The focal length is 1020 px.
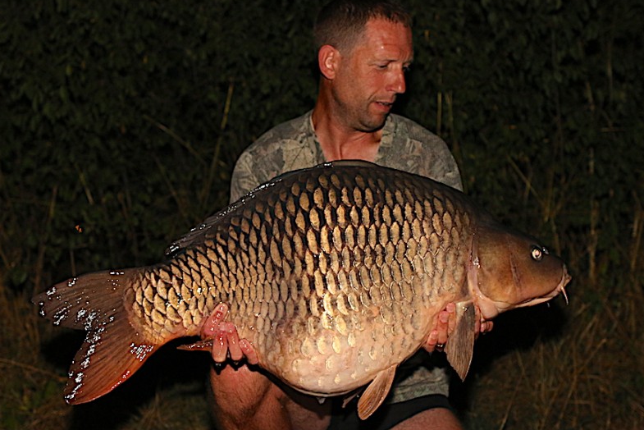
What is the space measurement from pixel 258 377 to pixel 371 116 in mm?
755

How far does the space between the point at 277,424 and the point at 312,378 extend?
0.48 metres

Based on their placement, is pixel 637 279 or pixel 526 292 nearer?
pixel 526 292

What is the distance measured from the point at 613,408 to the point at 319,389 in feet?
5.63

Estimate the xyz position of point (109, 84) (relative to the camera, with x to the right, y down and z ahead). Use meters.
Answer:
(-0.74, -0.45, 3.54)

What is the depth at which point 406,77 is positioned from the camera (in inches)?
139

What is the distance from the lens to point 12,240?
379 centimetres

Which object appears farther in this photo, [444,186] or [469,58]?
[469,58]

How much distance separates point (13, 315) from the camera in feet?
12.3

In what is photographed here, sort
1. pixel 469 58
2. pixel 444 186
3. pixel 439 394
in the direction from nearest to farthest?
pixel 444 186 → pixel 439 394 → pixel 469 58

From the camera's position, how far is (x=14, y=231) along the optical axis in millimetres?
3764

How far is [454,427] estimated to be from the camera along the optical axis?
2605 millimetres

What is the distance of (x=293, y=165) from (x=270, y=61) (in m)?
0.78

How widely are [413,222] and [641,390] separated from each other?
185cm

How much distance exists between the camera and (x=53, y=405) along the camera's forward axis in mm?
3513

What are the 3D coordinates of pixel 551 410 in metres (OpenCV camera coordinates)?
(0.79, 0.67, 3.52)

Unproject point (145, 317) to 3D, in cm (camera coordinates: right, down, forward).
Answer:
(-37, 21, 213)

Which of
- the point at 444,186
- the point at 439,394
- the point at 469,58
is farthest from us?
the point at 469,58

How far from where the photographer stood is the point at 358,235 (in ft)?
6.84

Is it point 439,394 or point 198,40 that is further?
point 198,40

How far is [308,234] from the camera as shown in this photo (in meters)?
2.09

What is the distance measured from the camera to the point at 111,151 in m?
3.61

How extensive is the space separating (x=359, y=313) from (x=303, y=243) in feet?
0.60
